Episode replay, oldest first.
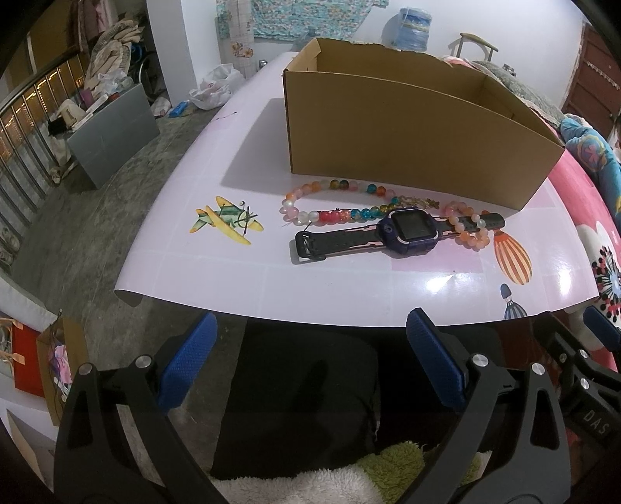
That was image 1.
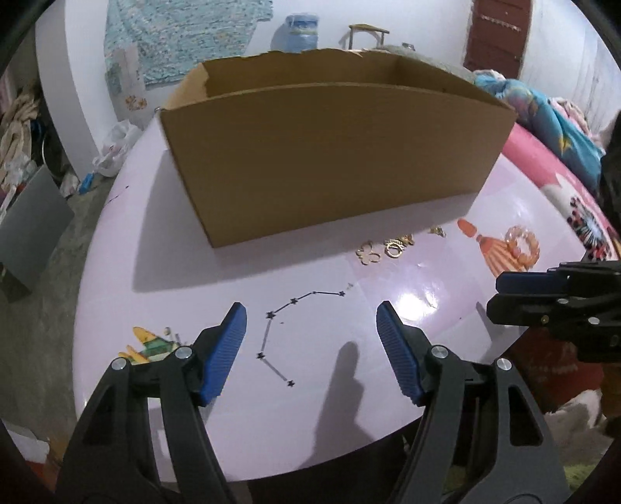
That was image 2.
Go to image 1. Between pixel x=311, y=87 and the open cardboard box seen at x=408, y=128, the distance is 9 centimetres.
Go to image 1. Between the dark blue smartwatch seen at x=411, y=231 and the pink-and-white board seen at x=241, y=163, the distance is 19 centimetres.
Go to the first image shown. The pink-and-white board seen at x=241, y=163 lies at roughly 25 centimetres from the camera.
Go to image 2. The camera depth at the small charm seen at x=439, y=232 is 19 centimetres.
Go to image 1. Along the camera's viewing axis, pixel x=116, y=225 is 80 centimetres out.
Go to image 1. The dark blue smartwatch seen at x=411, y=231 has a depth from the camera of 19 centimetres.
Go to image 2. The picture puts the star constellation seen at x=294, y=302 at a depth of 15 centimetres.
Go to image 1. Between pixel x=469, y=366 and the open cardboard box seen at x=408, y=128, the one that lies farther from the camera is the open cardboard box seen at x=408, y=128.
